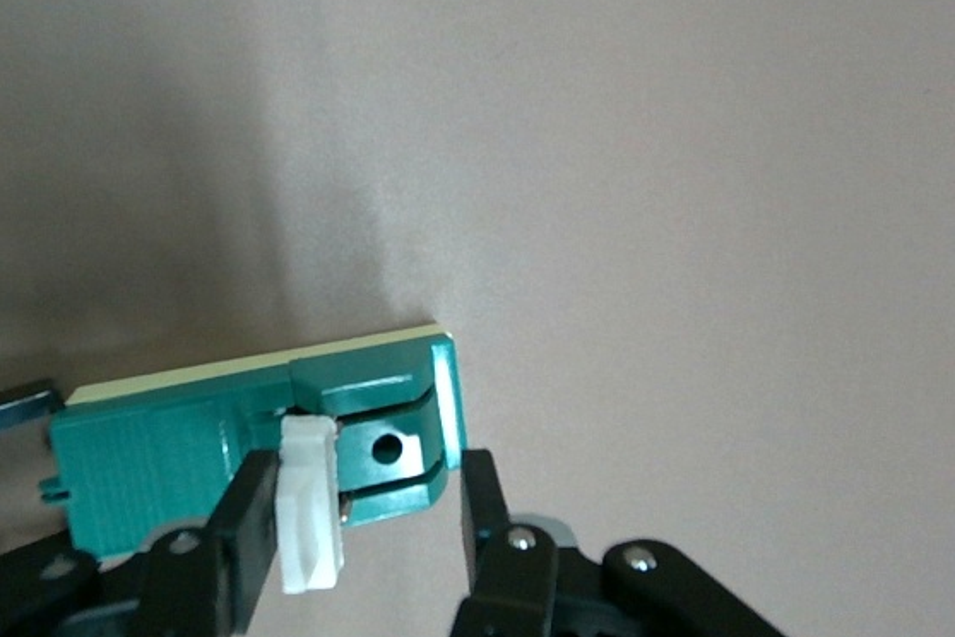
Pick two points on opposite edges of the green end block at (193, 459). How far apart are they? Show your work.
True span: about 12.3 cm
Endpoints: (41, 486), (461, 413)
Apparent span = sqrt((461 - 41)^2 + (486 - 413)^2) = 426 px
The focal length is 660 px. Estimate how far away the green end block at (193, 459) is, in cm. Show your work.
Distance = focal length * true span / apparent span = 660 * 12.3 / 426 = 19.1 cm
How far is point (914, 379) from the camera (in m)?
0.278
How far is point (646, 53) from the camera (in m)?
0.242
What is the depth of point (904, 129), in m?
0.268
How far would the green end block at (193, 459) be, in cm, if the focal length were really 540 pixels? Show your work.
Distance = focal length * true span / apparent span = 540 * 12.3 / 426 = 15.6 cm
